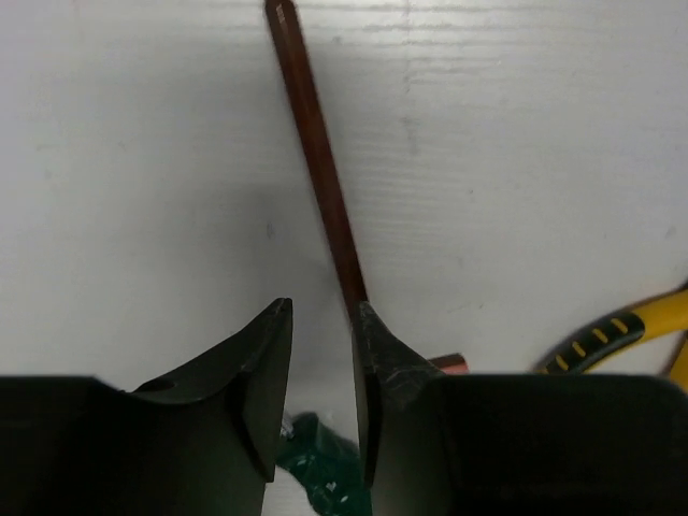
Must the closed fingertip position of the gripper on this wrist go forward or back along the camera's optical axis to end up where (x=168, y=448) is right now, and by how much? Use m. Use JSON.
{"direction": "back", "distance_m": 0.098}

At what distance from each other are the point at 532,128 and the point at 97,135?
155 mm

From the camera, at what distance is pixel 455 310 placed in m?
0.186

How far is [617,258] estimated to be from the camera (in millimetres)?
177

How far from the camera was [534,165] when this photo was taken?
6.21 inches

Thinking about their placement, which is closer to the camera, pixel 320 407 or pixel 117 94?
pixel 117 94

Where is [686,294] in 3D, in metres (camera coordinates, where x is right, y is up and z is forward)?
(0.152, -0.014, 0.181)

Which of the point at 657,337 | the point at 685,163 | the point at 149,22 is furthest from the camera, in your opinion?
the point at 657,337

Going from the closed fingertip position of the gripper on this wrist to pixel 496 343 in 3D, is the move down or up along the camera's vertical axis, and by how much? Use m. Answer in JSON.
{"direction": "down", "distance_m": 0.021}

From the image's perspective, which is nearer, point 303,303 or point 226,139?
point 226,139

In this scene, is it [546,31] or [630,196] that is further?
[630,196]

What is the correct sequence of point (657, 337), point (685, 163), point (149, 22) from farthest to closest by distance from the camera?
point (657, 337) → point (685, 163) → point (149, 22)

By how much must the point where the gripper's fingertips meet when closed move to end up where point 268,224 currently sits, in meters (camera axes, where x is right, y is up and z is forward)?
(-0.021, 0.032, 0.015)

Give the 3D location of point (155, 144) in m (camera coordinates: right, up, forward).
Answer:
(-0.064, 0.042, 0.149)

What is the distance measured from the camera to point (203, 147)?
0.494 feet

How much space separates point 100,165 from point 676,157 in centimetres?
21.5

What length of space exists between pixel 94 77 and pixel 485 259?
159 millimetres

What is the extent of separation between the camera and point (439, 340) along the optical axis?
0.193 meters

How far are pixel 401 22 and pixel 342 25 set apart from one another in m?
0.019

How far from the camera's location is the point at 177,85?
0.141m

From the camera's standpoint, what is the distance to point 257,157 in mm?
153

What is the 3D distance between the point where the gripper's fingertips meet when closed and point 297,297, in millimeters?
33

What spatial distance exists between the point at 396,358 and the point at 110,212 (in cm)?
12.7

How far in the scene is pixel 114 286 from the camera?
0.573ft

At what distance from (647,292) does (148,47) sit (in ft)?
0.727

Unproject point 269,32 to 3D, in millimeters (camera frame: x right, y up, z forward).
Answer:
(-21, 74, 135)

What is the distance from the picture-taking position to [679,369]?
19.9 centimetres
